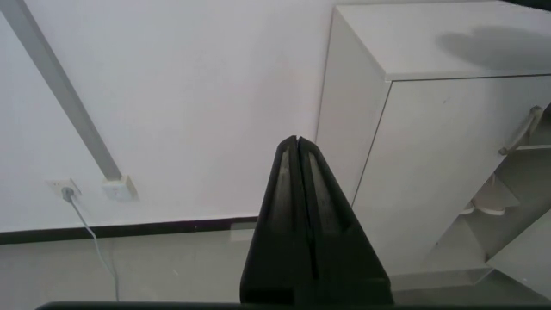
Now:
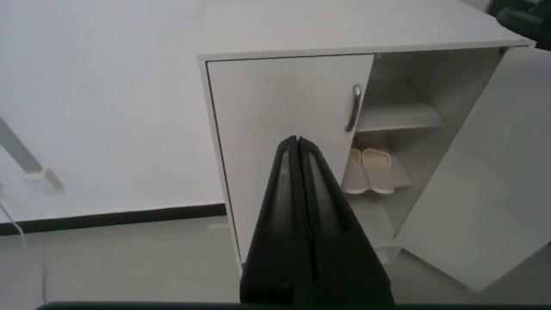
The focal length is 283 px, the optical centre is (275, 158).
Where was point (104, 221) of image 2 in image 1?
[171, 229]
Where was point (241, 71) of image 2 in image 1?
[426, 91]
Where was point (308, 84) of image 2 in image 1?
[486, 105]
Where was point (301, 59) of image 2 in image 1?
[492, 79]
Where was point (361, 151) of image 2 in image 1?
hidden
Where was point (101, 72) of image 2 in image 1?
[201, 81]
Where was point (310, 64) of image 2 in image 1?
[499, 83]
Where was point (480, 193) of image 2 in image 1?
out of view
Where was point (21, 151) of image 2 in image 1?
[107, 160]
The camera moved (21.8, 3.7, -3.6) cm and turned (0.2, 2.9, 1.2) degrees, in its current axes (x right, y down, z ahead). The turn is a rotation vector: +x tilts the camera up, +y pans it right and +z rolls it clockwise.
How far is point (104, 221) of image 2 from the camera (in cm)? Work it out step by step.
Match in image 1: (171, 229)
Lens distortion: small
With the camera's turn undone = (171, 229) rotated by (-0.2, -2.9, -1.2) degrees = (156, 234)
Parallax in x = 156 - 104 = 52 px
Pixels from centre = 156 - 275 = -119 px
Depth = (focal length * move right - pixels from centre * move ahead) / parallax = (283 * 21.8 - (-119) * (-3.6)) / 52 = (6169.4 - 428.4) / 52 = 5741 / 52 = 110.4 cm
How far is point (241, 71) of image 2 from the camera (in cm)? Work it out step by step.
Match in image 1: (426, 91)
Lens distortion: small
With the camera's turn undone = (426, 91) rotated by (-0.2, -2.9, -1.2) degrees = (407, 91)
Parallax in x = 407 - 241 = 166 px
Pixels from centre = 407 - 275 = 132 px
Depth = (focal length * move right - pixels from centre * move ahead) / parallax = (283 * 21.8 - 132 * (-3.6)) / 166 = (6169.4 - (-475.2)) / 166 = 6644.6 / 166 = 40.0 cm
